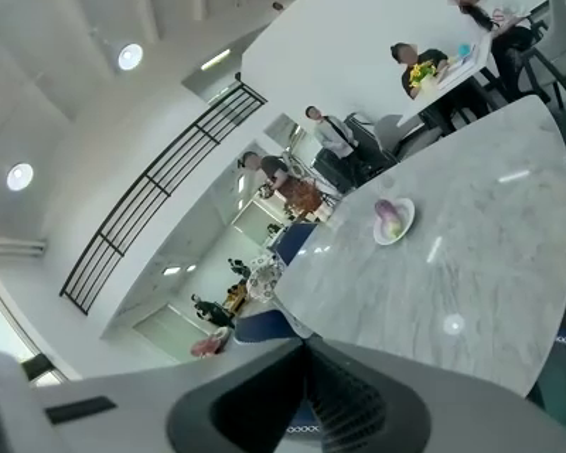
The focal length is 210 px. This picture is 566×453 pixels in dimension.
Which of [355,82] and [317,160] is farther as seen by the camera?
[317,160]

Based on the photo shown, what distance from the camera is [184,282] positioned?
653.4 cm

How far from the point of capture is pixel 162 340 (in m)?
5.000

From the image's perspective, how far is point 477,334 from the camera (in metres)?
0.158

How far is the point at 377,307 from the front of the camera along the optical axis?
346 millimetres

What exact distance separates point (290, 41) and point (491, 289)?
412.8 cm

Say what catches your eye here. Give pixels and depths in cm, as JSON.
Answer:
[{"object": "plate", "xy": [406, 213], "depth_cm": 46.3}]

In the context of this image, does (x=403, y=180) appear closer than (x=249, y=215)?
Yes

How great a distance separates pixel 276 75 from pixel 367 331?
4.648m

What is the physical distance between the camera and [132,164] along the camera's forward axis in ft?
12.974

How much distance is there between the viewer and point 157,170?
158.65 inches

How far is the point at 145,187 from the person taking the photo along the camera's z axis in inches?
155.04

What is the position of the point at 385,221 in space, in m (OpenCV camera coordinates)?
(0.246, -0.014, 0.480)

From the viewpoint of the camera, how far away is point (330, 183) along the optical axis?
418.8 cm

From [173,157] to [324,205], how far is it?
13.516 ft

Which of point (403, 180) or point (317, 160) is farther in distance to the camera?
point (317, 160)

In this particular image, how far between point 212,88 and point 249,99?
7.252 feet

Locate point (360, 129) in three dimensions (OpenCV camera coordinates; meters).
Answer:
(1.153, -1.509, 3.013)
